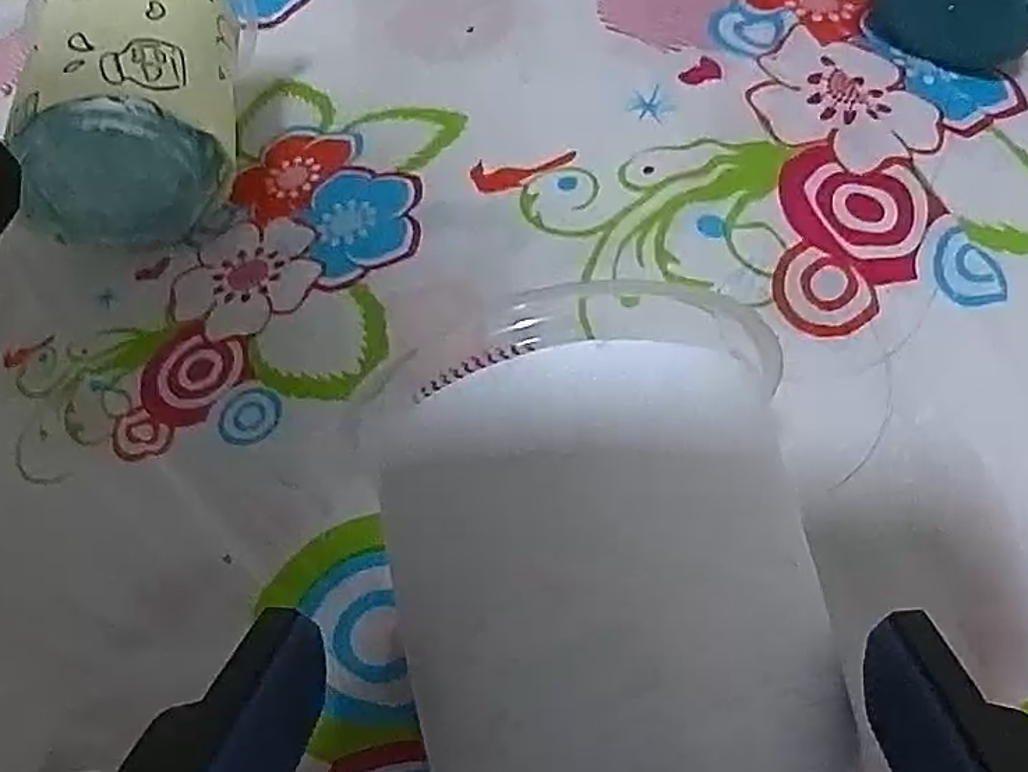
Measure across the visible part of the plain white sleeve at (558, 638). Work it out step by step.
Real span ≈ 6.0 cm
Opposite edges: (410, 670), (819, 584)
Span in the image = √((819 − 410)² + (670 − 584)²) = 418 px
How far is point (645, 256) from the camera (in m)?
0.220
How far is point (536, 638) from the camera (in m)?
0.109
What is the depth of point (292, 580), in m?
0.169
